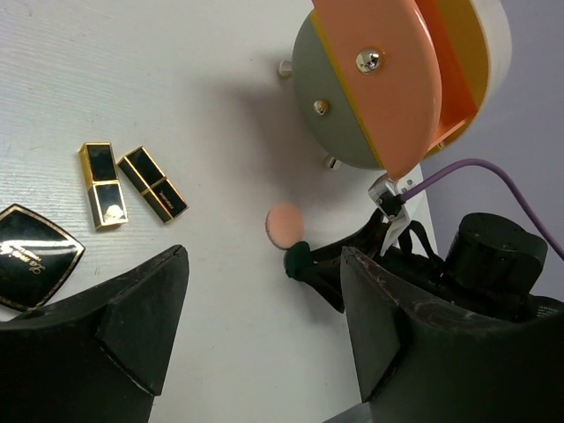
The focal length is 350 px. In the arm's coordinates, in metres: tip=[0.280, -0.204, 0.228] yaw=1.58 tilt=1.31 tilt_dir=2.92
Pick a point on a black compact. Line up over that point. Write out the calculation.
Black compact: pixel (31, 256)
Going straight down, the gripper lands at: (107, 294)
Error right in the image ~ -0.064 m
Error up in the image ~ 0.021 m
Image right, in the arm's axes = (cos(yaw), sin(yaw)) = (cos(1.58), sin(1.58)) = (-0.009, 1.000)
Image up, in the arm's axes = (-sin(yaw), cos(yaw)) = (-1.000, -0.009)
Move = error right * image right + error up * image up = -0.064 * (-0.009, 1.000) + 0.021 * (-1.000, -0.009) = (-0.020, -0.064) m
Target = tip + move = (0.280, -0.204) + (-0.020, -0.064) = (0.260, -0.268) m
Distance to move = sqrt((-0.020)**2 + (-0.064)**2) = 0.067 m
Lined up before the move (within 0.02 m)? 0.067 >= 0.02, so no
